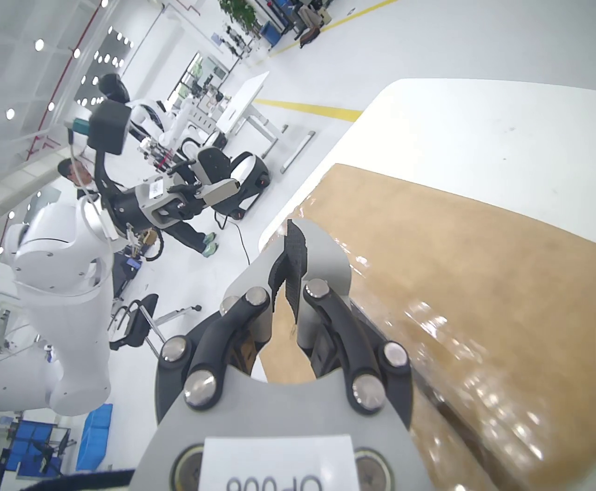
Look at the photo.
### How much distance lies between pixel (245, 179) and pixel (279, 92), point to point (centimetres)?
219 centimetres.

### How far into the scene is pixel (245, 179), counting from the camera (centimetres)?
207 centimetres.

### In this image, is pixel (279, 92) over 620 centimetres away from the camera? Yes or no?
No.

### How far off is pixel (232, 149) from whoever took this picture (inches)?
148 inches.

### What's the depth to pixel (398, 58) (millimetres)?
1597 millimetres.

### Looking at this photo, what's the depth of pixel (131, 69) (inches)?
197 inches.

